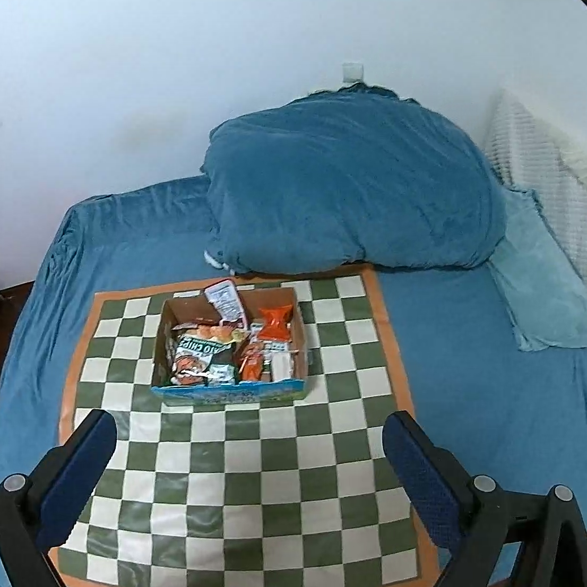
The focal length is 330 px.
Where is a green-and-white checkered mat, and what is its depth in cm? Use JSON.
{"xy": [240, 469], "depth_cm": 64.7}
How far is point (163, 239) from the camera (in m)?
1.112
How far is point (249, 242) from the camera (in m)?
0.812
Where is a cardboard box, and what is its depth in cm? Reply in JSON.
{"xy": [301, 331], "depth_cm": 72.2}
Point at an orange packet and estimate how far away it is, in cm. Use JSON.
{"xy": [276, 323], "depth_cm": 80.9}
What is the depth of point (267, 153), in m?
0.798
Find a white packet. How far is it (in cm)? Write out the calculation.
Pixel: (227, 302)
Endpoints: (216, 283), (232, 323)
Span in pixels = √((232 − 216)² + (323 − 283)²) = 43 px
Real span ≈ 10.8 cm
Depth = focal length × real span ÷ span in pixels = 330 × 10.8 ÷ 43 = 82.9 cm
